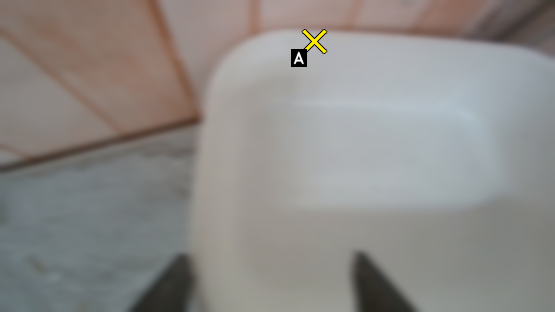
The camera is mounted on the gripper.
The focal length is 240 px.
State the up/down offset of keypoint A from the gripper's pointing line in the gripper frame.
up by 6.9 centimeters
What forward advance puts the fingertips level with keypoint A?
about 9.6 centimeters
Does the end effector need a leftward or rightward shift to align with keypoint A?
right
